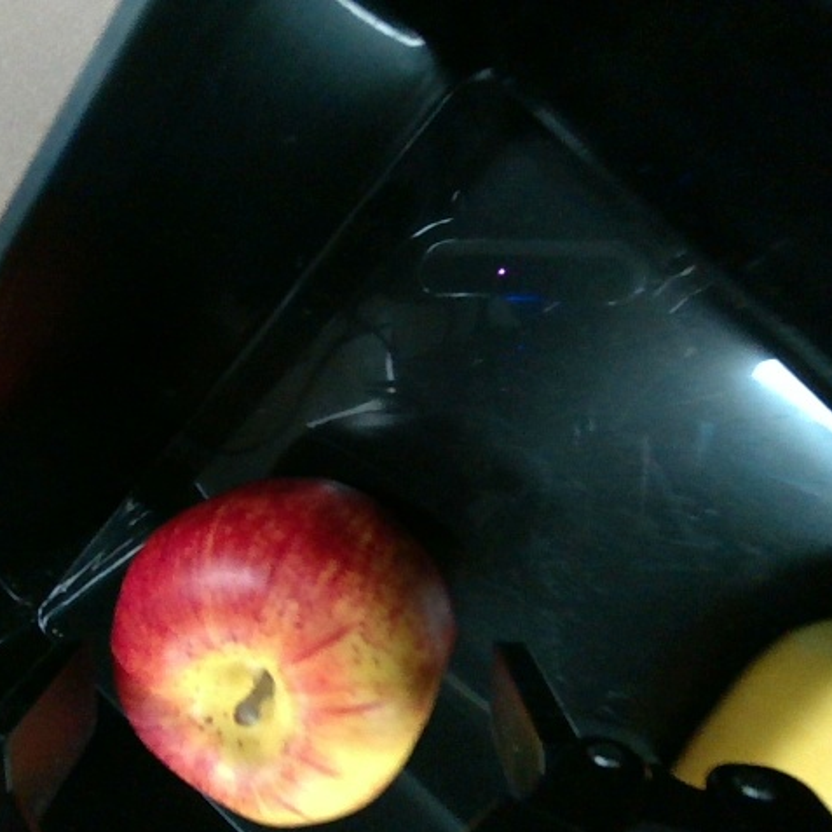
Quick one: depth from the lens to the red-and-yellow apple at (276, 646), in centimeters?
The camera is 12 cm from the red-and-yellow apple at (276, 646).

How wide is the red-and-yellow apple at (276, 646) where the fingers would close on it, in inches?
My estimate is 3 in.

